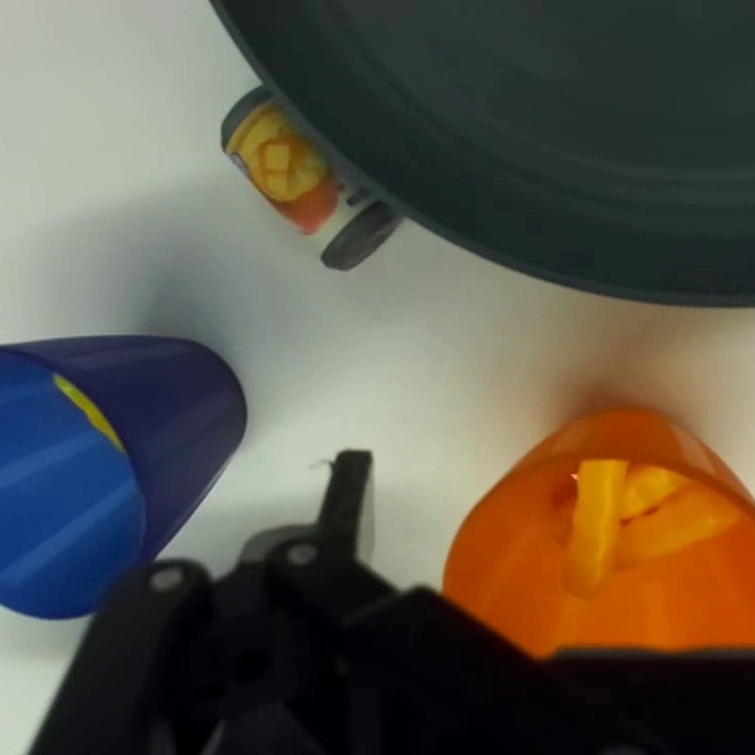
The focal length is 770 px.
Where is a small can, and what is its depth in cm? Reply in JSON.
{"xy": [339, 216], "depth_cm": 21.9}
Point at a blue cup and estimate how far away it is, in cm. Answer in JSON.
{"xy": [73, 433], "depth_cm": 26.7}
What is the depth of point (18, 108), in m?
0.27
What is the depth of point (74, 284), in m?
0.28
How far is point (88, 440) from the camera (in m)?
0.27
